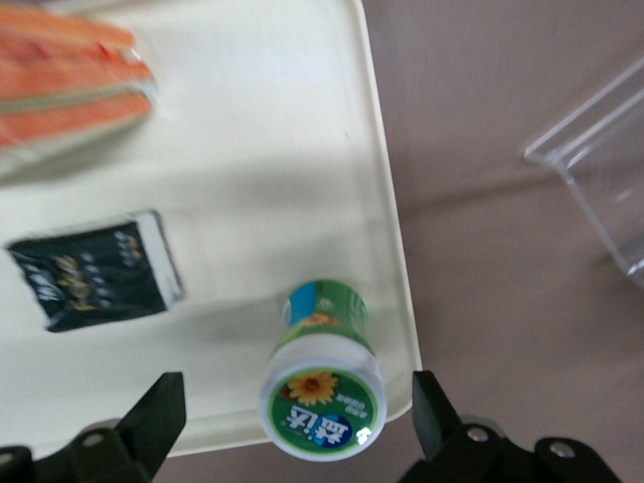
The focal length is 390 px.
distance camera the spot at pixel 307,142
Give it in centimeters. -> 20.9
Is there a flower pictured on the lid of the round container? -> Yes, the lid has a yellow-orange flower on it.
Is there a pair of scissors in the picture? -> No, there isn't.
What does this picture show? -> A white tray holds a green and white container with a flower on it, a dark printed packet and a wrapped orange and white item, with a clear plastic container off to the right and black gripper fingers at the bottom.
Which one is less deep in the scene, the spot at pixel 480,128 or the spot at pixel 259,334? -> spot at pixel 480,128
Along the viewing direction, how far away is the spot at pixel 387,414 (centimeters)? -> 25.3
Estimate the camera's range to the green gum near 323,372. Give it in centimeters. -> 15.5
